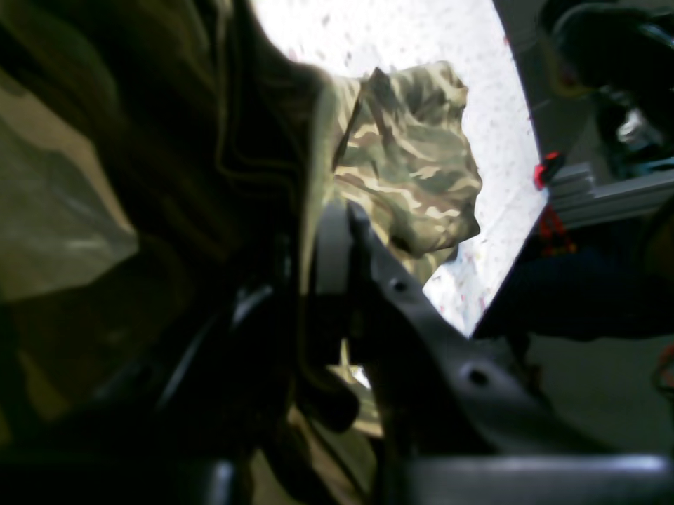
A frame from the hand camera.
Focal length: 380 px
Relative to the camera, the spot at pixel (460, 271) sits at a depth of 16.1 in.
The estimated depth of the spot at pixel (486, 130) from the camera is 21.3 in.
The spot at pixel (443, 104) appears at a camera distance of 15.6 in.
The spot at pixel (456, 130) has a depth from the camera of 16.3 in.
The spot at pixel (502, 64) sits 25.7 in from the camera.
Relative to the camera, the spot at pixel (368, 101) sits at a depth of 11.7 in.
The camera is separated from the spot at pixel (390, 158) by 12.5 in.
